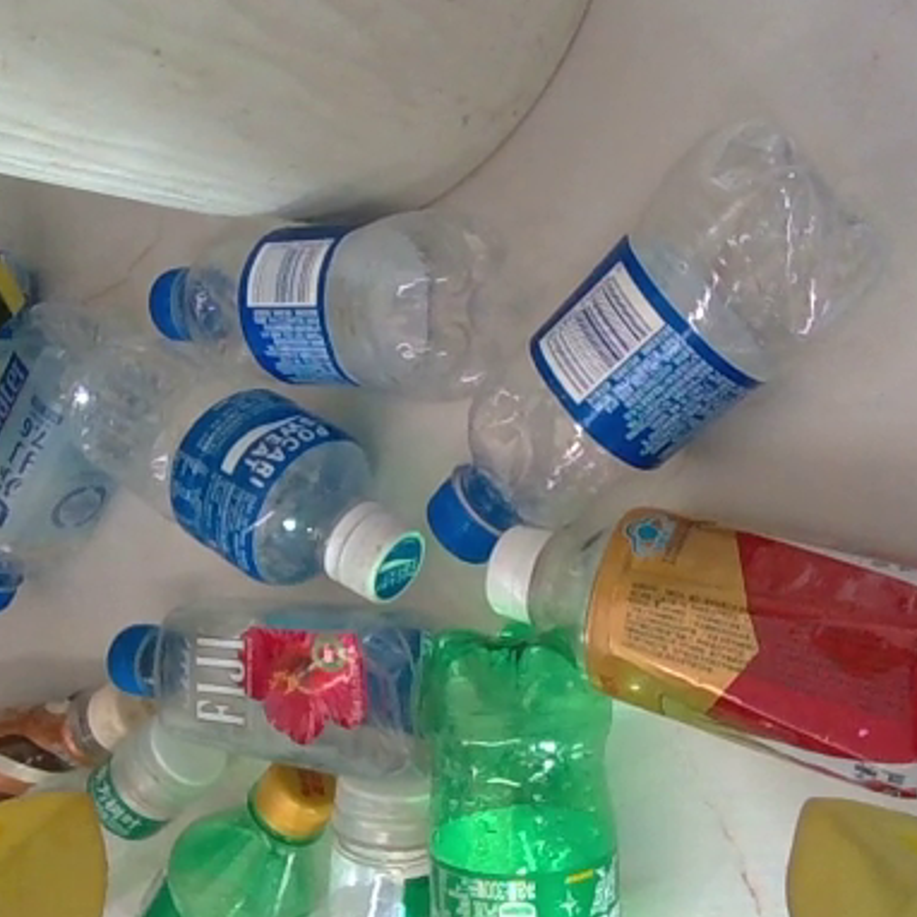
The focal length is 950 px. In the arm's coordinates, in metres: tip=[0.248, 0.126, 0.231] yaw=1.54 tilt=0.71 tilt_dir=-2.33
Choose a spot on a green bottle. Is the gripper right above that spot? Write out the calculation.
Green bottle: pixel (526, 898)
Spot straight below the gripper: (809, 632)
Gap right in the image ≈ -0.079 m
Gap up in the image ≈ -0.085 m
Image right, in the arm's axes = (cos(yaw), sin(yaw)) = (cos(1.54), sin(1.54)) = (0.031, 1.000)
Image up, in the arm's axes = (-sin(yaw), cos(yaw)) = (-1.000, 0.031)
Move = gap right · image right + gap up · image up = -0.079 · (0.031, 1.000) + (-0.085) · (-1.000, 0.031) = (0.083, -0.082) m
Target = tip + move = (0.248, 0.126) + (0.083, -0.082) = (0.331, 0.044) m
Length of the move = √(0.083² + (-0.082)²) = 0.117 m
Lined up (within 0.02 m)? 0.117 ≥ 0.02, so no
